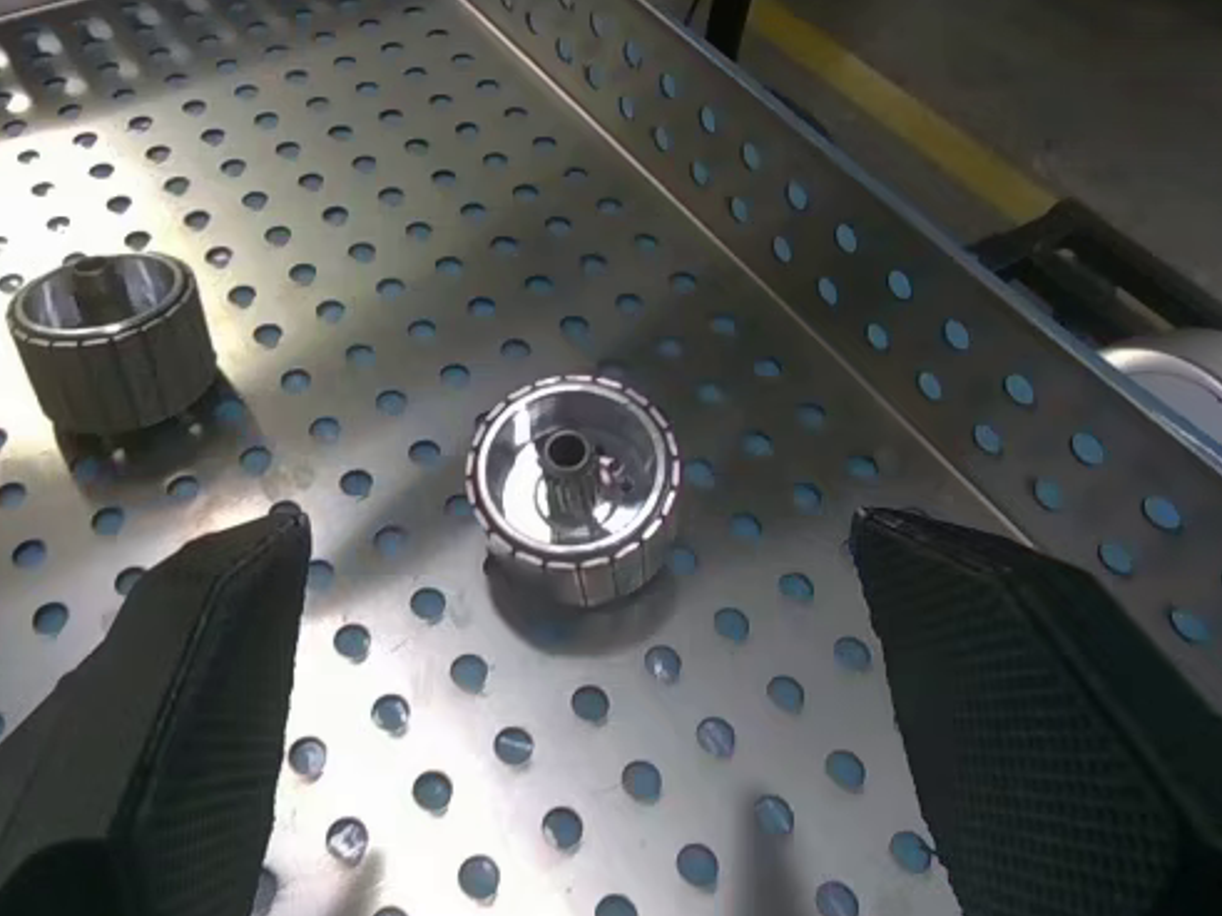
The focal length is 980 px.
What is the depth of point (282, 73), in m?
0.26
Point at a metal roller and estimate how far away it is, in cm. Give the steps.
Pixel: (108, 329)
Opposite edges: (31, 375), (199, 308)
Size in pixels = √((199 - 31)² + (375 - 308)²) = 181 px
True size ≈ 3.4 cm
Depth = focal length × true size / size in pixels = 980 × 3.4 / 181 = 18.4 cm
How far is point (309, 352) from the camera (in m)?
0.21
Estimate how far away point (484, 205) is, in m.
0.23
